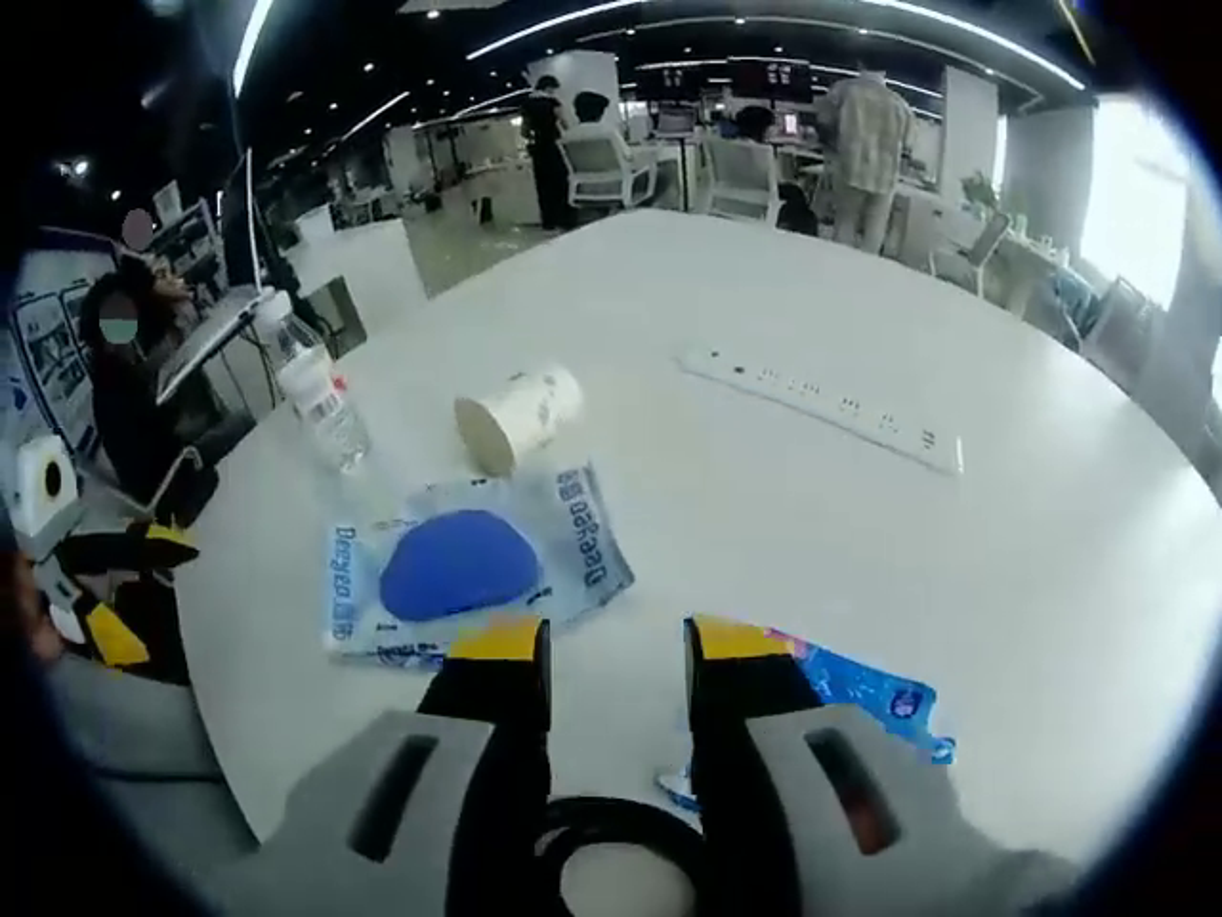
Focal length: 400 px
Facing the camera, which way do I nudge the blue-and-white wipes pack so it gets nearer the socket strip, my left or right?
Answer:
Left
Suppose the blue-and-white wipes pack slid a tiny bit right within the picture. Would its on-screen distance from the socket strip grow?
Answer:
No
